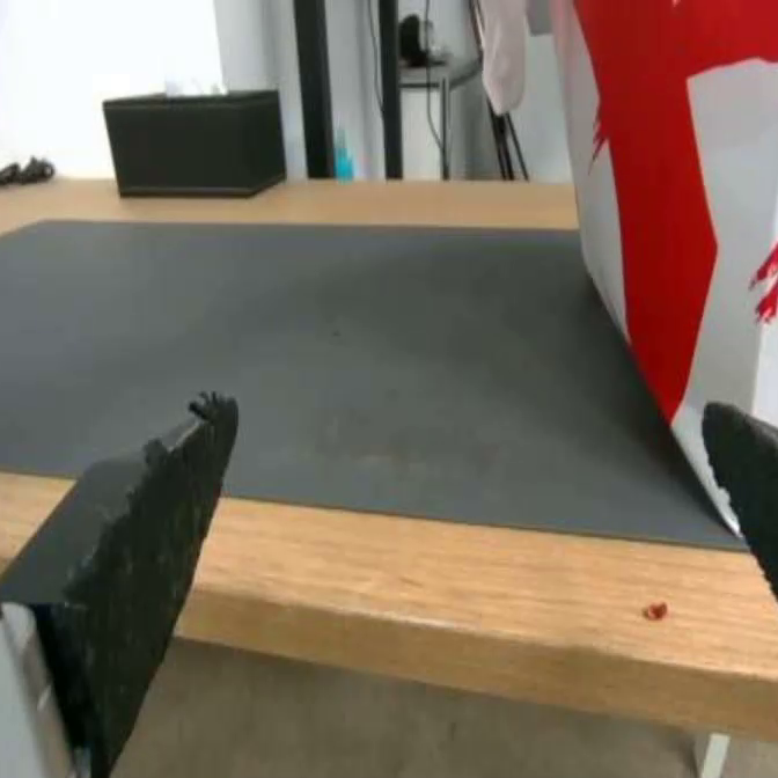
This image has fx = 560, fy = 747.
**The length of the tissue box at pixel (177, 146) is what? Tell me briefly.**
Approximately 234 millimetres.

